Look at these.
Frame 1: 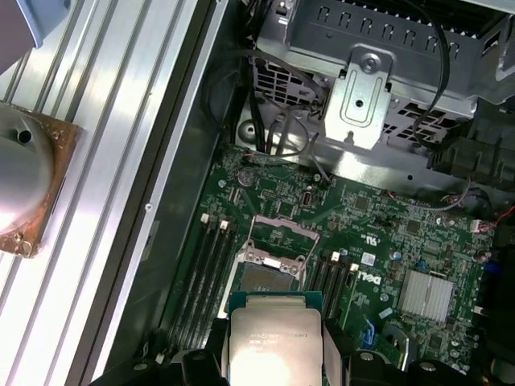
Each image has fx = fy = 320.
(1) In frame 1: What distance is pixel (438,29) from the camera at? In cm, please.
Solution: Pixel (438,29) sits about 22.5 centimeters away.
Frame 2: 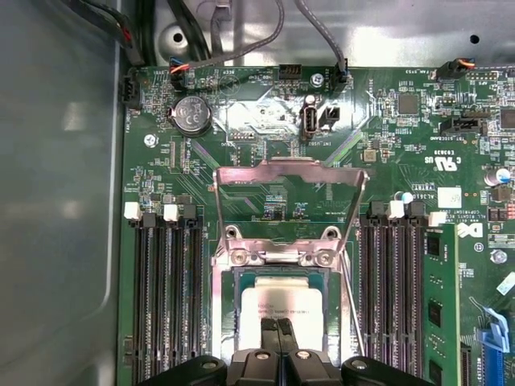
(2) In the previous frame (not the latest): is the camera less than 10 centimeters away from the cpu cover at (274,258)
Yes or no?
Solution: No.
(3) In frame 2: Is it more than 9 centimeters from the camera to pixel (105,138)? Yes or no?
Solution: Yes.
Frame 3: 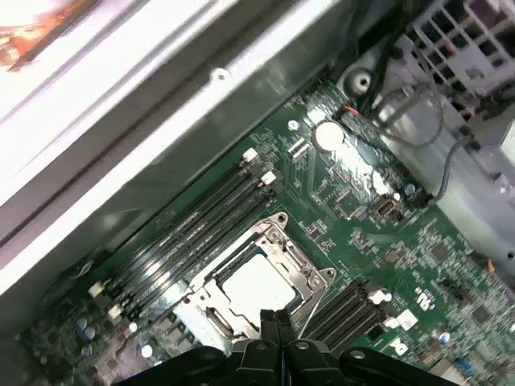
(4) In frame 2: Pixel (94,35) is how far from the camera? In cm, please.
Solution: Maybe 15.5 centimeters.
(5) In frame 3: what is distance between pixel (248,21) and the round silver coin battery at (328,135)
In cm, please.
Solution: That's roughly 15.7 centimeters.
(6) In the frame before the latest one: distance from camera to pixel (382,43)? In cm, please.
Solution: Somewhere near 19.7 centimeters.
